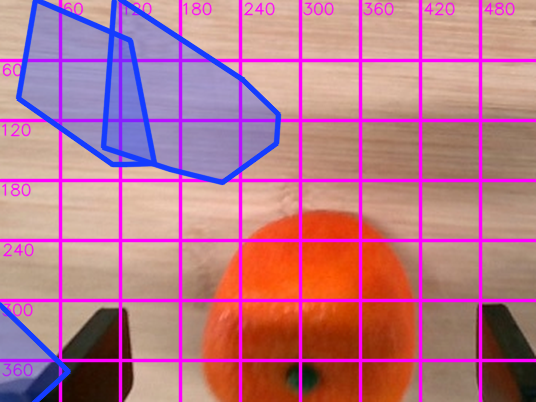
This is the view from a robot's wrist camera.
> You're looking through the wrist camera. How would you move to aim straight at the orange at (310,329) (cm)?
0.1 centimeters right / 0.4 centimeters up.
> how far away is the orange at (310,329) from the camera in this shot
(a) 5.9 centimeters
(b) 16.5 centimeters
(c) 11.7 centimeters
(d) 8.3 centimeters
b
